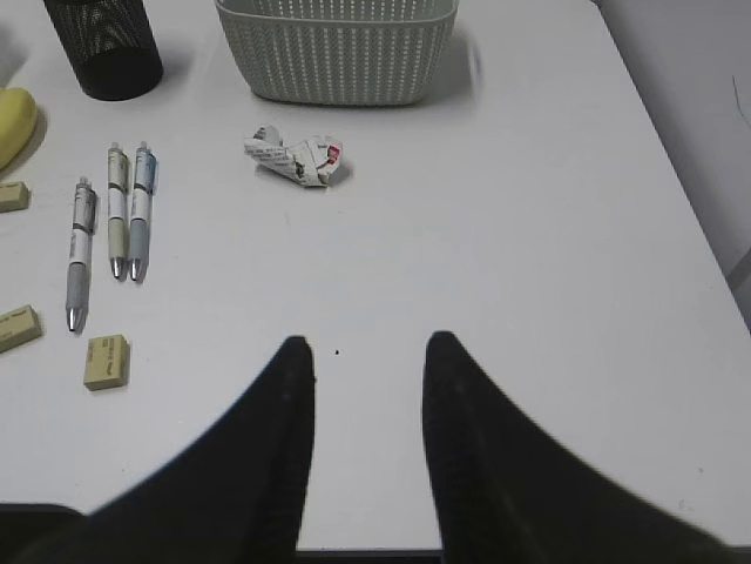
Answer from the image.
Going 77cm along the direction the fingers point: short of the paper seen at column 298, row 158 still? Nope.
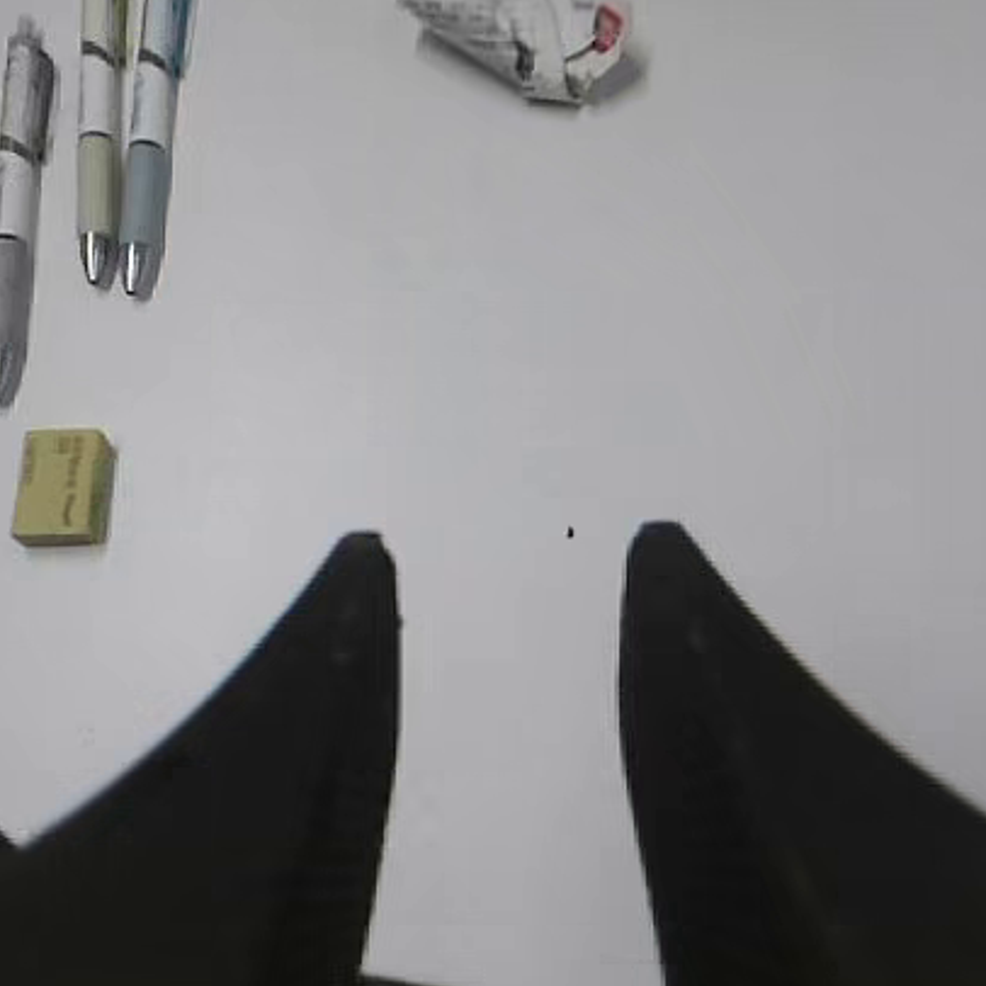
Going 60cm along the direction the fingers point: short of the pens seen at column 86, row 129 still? Nope.
